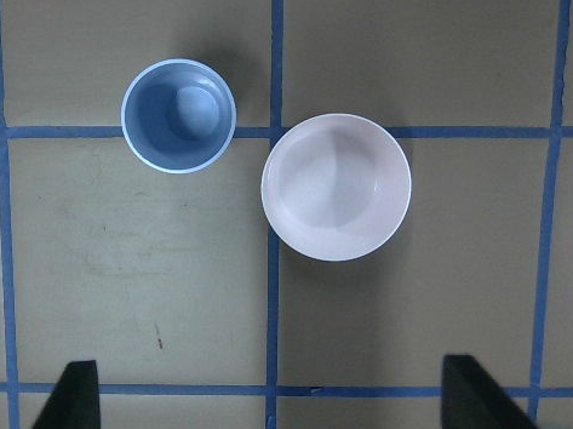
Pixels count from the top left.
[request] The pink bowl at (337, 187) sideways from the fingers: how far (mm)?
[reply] right by 85 millimetres
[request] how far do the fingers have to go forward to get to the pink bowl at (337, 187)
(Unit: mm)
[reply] about 330 millimetres
